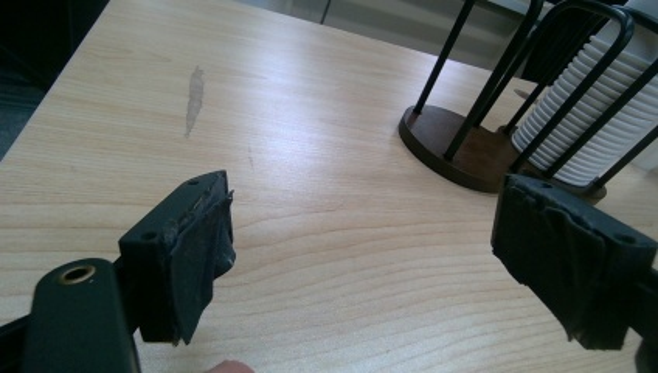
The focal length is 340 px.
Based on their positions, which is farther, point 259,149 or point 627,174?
point 627,174

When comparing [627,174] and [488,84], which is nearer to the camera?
[488,84]

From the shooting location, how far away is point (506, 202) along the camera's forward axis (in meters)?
0.097

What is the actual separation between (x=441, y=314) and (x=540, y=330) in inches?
2.23

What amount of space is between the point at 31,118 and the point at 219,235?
0.145 meters

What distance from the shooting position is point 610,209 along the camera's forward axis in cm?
30.4

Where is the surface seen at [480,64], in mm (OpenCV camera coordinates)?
(832, -672, 1844)

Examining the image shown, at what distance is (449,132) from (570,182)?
11.1 cm

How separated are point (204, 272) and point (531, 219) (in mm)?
84

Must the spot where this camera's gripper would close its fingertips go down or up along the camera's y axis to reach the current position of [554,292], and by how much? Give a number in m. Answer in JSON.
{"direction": "down", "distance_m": 0.018}

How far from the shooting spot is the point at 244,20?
36.1 cm

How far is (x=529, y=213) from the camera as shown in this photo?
0.087 meters

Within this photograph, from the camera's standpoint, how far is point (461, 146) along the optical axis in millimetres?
271

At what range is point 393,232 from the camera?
186 mm

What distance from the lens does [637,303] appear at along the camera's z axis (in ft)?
0.215

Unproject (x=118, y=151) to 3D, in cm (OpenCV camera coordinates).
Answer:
(-10.4, -1.7, 16.5)

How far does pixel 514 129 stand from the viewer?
0.333 metres

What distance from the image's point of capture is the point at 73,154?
15.5cm

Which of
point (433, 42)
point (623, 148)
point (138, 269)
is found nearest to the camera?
point (138, 269)

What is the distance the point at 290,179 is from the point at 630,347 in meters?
0.204

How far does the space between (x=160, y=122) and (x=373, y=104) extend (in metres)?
0.182

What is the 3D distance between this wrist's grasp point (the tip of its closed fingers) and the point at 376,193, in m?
0.096

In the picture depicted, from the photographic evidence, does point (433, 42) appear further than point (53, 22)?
Yes

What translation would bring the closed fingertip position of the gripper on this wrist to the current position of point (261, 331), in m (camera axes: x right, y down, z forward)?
(-0.034, 0.045, 0.009)

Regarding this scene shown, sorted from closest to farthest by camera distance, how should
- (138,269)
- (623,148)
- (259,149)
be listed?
(138,269), (259,149), (623,148)

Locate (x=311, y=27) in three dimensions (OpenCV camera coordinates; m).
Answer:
(-0.023, -0.201, 0.425)

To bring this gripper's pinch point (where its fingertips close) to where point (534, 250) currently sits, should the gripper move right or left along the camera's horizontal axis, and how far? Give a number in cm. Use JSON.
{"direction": "right", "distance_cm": 4.3}
